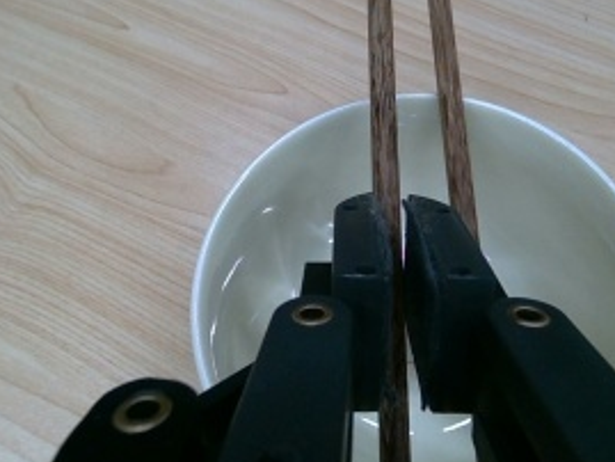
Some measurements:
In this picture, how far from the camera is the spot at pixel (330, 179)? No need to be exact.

~17 cm

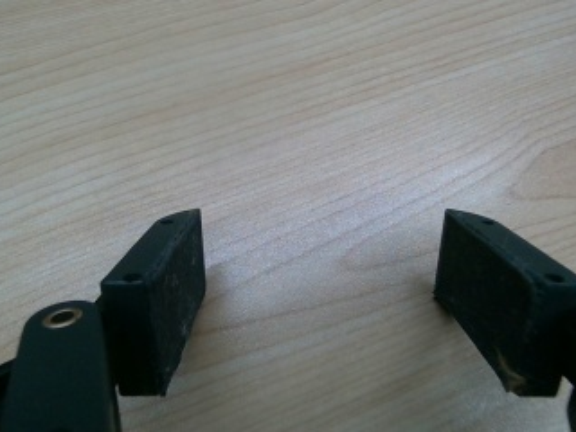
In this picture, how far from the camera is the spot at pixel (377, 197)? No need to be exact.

~12 cm

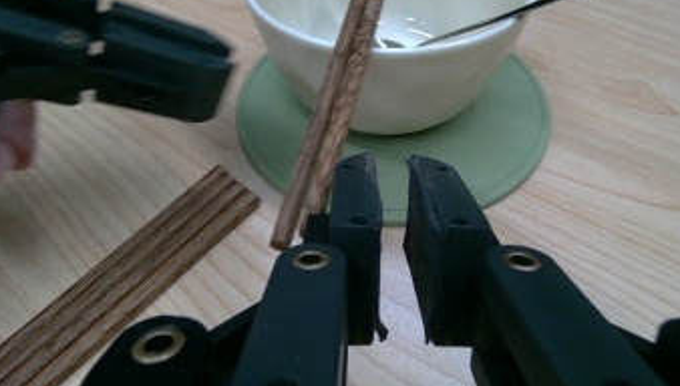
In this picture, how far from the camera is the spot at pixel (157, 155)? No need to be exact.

~21 cm

